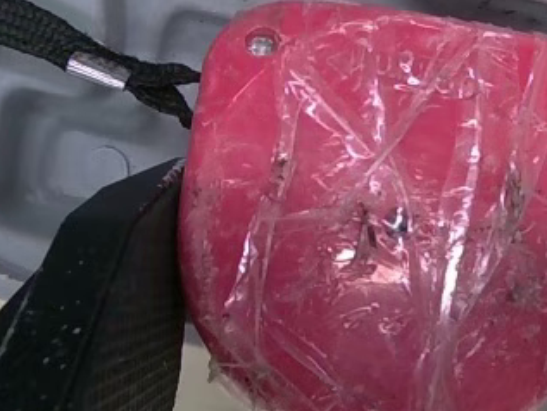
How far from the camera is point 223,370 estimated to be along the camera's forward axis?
8.6cm

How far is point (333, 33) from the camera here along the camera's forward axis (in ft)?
0.29

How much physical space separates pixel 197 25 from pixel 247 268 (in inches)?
1.93

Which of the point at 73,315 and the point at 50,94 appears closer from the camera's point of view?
the point at 73,315

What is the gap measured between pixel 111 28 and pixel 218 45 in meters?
0.03

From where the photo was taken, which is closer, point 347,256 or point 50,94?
point 347,256

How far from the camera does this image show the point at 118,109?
0.380 feet

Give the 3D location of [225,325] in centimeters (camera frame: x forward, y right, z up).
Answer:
(8.5, -0.6, -1.4)

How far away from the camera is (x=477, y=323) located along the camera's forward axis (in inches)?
3.29

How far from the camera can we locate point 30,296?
7.0 cm

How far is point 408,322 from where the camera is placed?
8.3 cm

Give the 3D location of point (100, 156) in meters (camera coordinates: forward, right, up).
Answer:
(0.118, -0.029, 0.009)

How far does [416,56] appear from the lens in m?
0.09

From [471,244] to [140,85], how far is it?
54 mm

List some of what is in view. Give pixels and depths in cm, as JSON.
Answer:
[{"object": "red tape measure", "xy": [394, 235], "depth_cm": 8.4}]

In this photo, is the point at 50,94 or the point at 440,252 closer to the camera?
the point at 440,252

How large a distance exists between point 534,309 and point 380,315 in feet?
0.07

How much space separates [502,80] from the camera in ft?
0.28
